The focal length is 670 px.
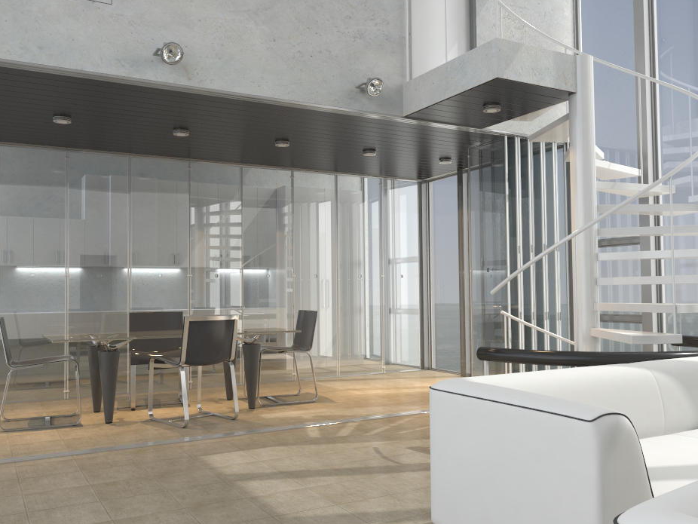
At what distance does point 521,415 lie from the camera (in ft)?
7.95

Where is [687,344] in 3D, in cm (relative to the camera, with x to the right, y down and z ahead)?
(291, 71, 576)

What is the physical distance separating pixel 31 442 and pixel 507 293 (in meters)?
4.44

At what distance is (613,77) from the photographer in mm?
6830

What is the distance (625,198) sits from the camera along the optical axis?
669cm

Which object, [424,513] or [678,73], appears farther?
[678,73]

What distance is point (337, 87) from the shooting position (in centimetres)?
577

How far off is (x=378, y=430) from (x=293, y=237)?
3679mm

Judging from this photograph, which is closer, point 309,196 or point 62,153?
point 62,153

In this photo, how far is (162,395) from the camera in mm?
7322

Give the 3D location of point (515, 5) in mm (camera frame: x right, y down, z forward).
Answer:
(1696, -2614, 6840)

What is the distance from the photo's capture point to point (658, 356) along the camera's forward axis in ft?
14.0

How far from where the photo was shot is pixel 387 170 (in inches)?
343

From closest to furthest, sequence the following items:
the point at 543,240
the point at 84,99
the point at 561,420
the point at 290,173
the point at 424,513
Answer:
the point at 561,420
the point at 424,513
the point at 84,99
the point at 543,240
the point at 290,173

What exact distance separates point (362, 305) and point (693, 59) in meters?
4.80

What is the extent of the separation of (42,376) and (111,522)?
4322mm

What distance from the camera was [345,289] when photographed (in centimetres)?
889

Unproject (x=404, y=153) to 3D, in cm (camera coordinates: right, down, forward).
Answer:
(64, -125, 769)

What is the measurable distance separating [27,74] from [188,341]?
92.9 inches

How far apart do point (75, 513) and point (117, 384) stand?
4216 mm

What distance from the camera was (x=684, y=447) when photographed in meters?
3.01

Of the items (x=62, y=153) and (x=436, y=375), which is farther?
(x=436, y=375)

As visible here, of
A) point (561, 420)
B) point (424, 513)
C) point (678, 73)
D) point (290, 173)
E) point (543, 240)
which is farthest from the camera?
point (290, 173)
